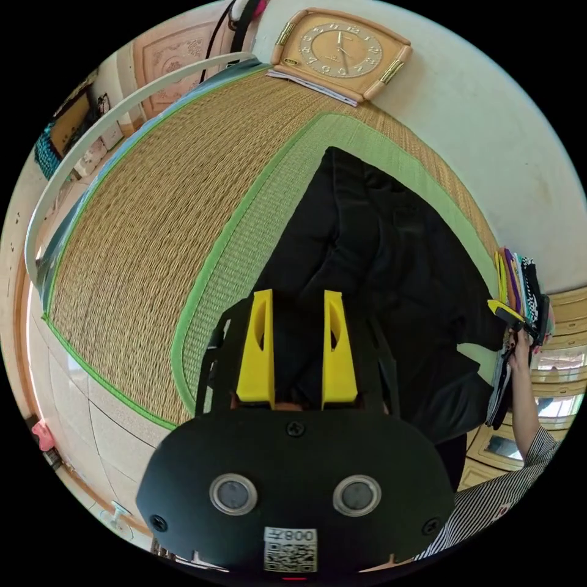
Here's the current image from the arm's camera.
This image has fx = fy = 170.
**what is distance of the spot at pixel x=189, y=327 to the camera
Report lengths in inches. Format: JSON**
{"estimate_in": 8.4}

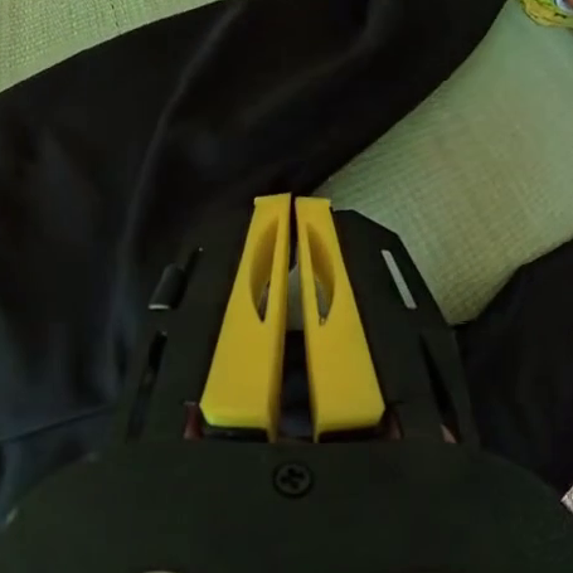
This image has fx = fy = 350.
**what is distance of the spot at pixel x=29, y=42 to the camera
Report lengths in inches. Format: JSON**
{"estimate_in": 11.9}

